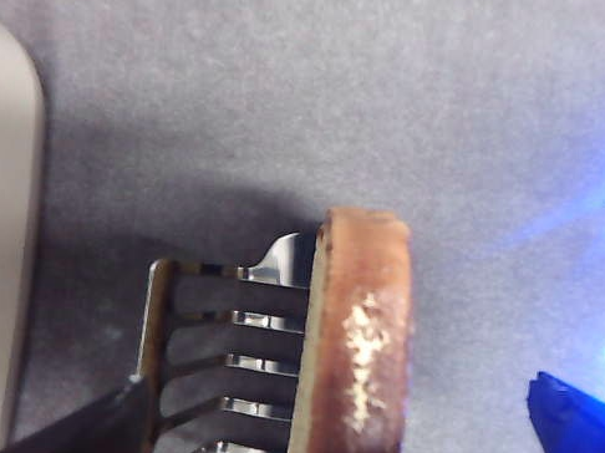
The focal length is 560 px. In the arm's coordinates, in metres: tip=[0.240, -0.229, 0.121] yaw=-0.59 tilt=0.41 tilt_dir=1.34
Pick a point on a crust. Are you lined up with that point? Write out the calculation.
Crust: at (359, 377)
Where the gripper would land: (381, 348)
Offset right in the image ≈ 0.009 m, ignoring height (the point only appears left of the landing spot because of the viewpoint)
Offset up in the image ≈ 0.010 m, ignoring height (the point only appears below the landing spot because of the viewpoint)
Image right, in the arm's axes = (cos(yaw), sin(yaw)) = (cos(-0.59), sin(-0.59)) = (0.831, -0.556)
Image up, in the arm's axes = (-sin(yaw), cos(yaw)) = (0.556, 0.831)
Move = offset right * image right + offset up * image up = 0.009 * (0.831, -0.556) + 0.010 * (0.556, 0.831) = (0.013, 0.003) m
Goal = tip + move = (0.240, -0.229) + (0.013, 0.003) = (0.253, -0.226) m
Length of the move = sqrt(0.013^2 + 0.003^2) = 0.013 m
Lined up (within 0.02 m)? 0.013 < 0.02, so yes
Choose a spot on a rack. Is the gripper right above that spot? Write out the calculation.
Rack: at (220, 367)
Where the gripper would land: (381, 348)
Offset right in the image ≈ -0.069 m
Offset up in the image ≈ -0.008 m
Image right, in the arm's axes = (cos(yaw), sin(yaw)) = (cos(-0.59), sin(-0.59)) = (0.831, -0.556)
Image up, in the arm's axes = (-sin(yaw), cos(yaw)) = (0.556, 0.831)
Move = offset right * image right + offset up * image up = -0.069 * (0.831, -0.556) + (-0.008) * (0.556, 0.831) = (-0.062, 0.032) m
Goal = tip + move = (0.240, -0.229) + (-0.062, 0.032) = (0.178, -0.197) m
Length of the move = sqrt((-0.062)^2 + 0.032^2) = 0.070 m
Lined up (within 0.02 m)? 0.070 >= 0.02, so no
